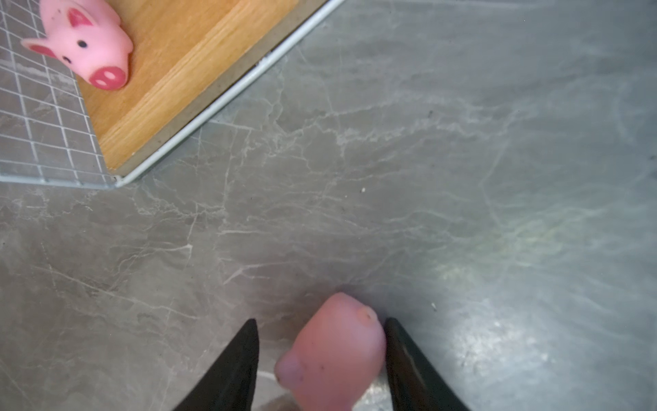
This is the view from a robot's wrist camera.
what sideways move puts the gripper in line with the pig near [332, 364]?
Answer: Right by 0.5 centimetres.
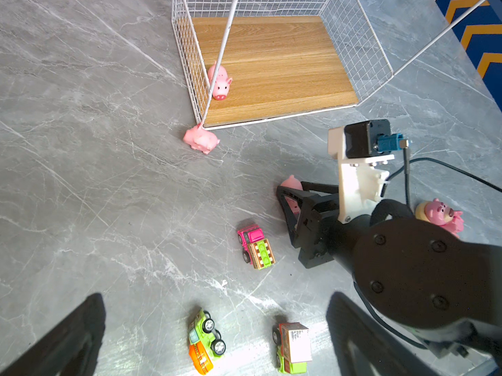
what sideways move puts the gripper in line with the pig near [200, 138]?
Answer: Left by 2.0 centimetres.
